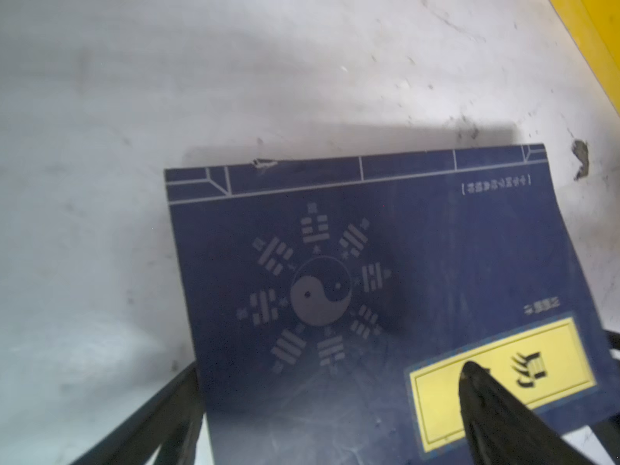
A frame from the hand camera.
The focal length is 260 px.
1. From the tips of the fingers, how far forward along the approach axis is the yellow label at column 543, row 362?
around 2.1 cm
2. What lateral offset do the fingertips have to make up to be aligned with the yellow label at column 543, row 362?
right 9.8 cm
